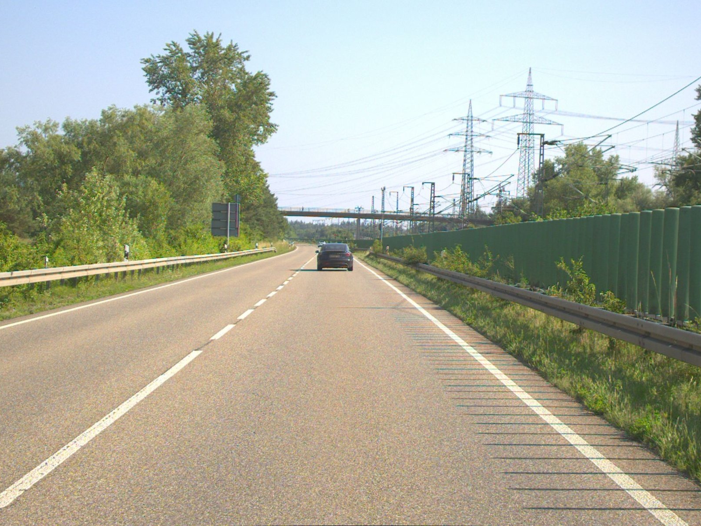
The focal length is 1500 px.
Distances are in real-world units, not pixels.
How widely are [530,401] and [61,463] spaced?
18.8 feet

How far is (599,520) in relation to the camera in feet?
26.7

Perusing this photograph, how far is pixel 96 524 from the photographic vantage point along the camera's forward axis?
7937 millimetres

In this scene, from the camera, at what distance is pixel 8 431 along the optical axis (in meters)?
11.7

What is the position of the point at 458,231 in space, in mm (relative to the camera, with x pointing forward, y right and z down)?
(51230, 3674, -1056)

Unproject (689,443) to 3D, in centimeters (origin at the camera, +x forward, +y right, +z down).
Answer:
(1074, 243, 128)

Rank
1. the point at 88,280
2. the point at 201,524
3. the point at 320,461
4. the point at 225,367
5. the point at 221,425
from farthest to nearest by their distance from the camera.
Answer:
1. the point at 88,280
2. the point at 225,367
3. the point at 221,425
4. the point at 320,461
5. the point at 201,524

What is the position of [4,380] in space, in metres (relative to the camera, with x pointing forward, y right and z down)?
(15.79, -3.63, 1.23)

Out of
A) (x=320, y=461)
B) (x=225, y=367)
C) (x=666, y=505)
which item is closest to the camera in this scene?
(x=666, y=505)

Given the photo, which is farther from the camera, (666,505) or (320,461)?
(320,461)

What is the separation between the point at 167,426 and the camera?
1204cm

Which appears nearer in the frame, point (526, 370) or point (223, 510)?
point (223, 510)

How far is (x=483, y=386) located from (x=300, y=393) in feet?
6.96

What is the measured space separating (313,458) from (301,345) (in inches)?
436

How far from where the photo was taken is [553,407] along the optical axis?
1376 centimetres

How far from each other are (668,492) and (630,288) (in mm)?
10639

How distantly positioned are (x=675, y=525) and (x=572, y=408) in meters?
5.70

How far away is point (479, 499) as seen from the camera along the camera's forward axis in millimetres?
8792

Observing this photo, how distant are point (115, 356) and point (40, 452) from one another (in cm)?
850

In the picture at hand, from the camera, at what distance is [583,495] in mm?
8931

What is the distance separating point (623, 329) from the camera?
17.9 m

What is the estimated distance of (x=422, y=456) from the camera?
10623 millimetres
